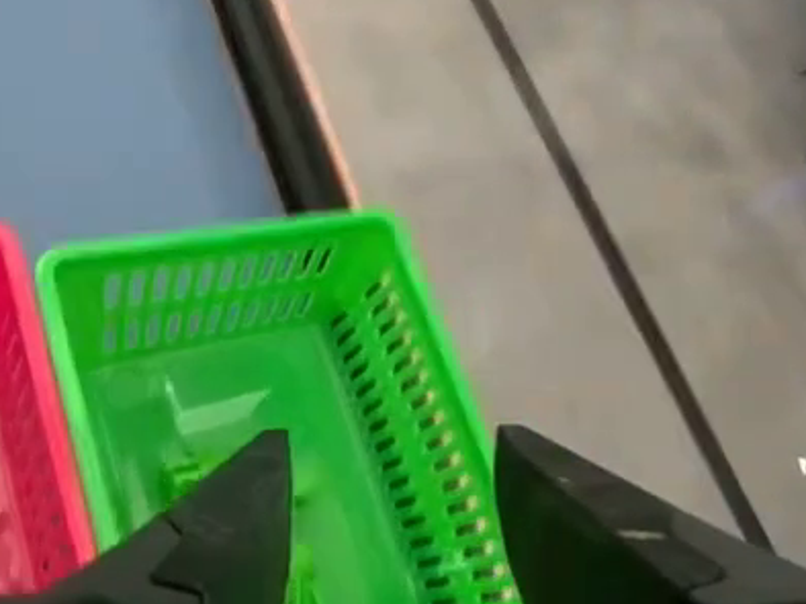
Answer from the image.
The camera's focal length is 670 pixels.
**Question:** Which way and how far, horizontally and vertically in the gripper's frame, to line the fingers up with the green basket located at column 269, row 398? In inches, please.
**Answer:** left 1.2in, down 1.5in

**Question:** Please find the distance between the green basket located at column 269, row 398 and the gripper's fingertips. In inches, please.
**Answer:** 5.0in

